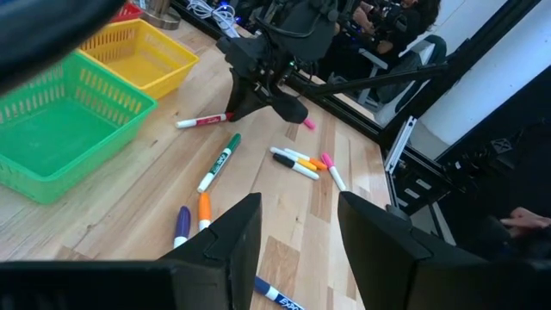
**Question:** Calling sorted(objects, key=lambda o: o.y) on pixel coordinates with y pointing down, which is first, the blue-capped marker near (264, 288) or the orange marker near (205, 216)?
[1] the blue-capped marker
[2] the orange marker
**Answer:** 2

**Question:** If the green tray near (73, 114) swapped spots with whatever lies at the centre of the frame, would the green tray near (73, 114) head left or right?
[1] left
[2] right
**Answer:** 2

**Question:** If a sensor reports each object's distance from the lens in meters, which reading would be higher, the green-capped marker near (236, 139) or the blue-capped marker near (264, 288)?
[1] the blue-capped marker
[2] the green-capped marker
**Answer:** 2

**Question:** From the wrist camera's view, if the gripper slides left, is it moving away from or toward the orange marker near (205, 216)?
[1] away from
[2] toward
**Answer:** 2

**Question:** With pixel x growing to the right, is the gripper's x-coordinate smaller or larger than the orange marker near (205, 216)'s in the camera image?
[1] larger
[2] smaller
**Answer:** 1

